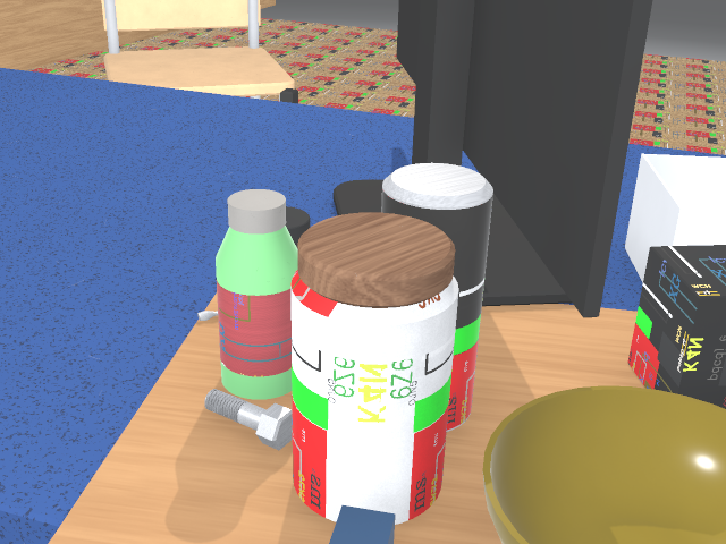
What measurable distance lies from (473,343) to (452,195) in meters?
0.085

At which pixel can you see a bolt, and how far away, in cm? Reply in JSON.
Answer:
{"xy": [253, 417], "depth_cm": 44.7}

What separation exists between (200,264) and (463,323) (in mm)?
266

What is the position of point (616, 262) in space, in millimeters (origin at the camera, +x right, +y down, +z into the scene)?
(189, -7, 658)

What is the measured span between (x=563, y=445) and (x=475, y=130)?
0.249 m

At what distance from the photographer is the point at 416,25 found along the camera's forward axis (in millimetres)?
775

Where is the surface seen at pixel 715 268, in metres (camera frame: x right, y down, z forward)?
(0.188, -0.002, 0.470)

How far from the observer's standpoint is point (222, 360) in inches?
19.15

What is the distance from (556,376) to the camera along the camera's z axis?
51.3 cm

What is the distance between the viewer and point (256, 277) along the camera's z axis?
45.0cm

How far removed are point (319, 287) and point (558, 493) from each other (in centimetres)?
15.5

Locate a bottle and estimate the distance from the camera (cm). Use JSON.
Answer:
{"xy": [255, 296], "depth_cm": 45.5}

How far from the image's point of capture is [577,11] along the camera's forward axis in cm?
40.6

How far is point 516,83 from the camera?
500 millimetres

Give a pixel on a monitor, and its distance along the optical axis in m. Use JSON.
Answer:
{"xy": [526, 130], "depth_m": 0.485}

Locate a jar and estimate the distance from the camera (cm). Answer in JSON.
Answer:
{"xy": [371, 363], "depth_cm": 35.1}

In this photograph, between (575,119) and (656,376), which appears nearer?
(575,119)

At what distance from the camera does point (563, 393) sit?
16.32 inches

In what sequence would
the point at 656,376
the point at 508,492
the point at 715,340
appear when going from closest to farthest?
the point at 508,492
the point at 715,340
the point at 656,376

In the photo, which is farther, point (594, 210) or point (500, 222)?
point (500, 222)

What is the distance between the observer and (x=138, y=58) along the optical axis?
2.322 m
